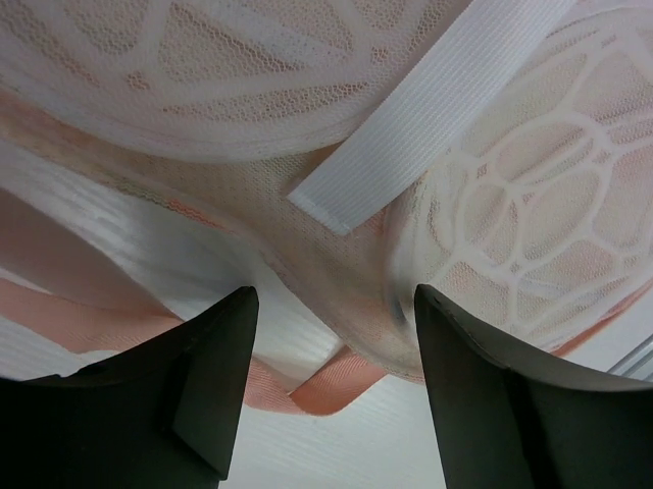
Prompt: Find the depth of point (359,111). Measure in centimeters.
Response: Roughly 11.9 centimeters.

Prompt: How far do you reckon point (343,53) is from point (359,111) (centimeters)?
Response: Roughly 1.7 centimeters.

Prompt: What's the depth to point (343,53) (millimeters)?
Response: Roughly 112 millimeters.

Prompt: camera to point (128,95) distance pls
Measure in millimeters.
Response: Roughly 102 millimeters.

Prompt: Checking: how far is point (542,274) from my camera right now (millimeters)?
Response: Roughly 181 millimeters.

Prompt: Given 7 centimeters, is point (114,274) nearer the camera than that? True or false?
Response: False.

